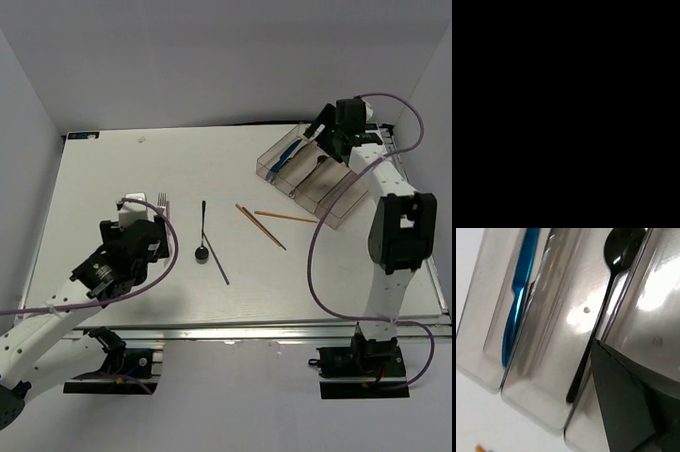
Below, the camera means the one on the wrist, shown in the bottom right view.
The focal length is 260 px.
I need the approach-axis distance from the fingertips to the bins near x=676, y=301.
3.4 in
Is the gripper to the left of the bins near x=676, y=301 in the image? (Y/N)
Y
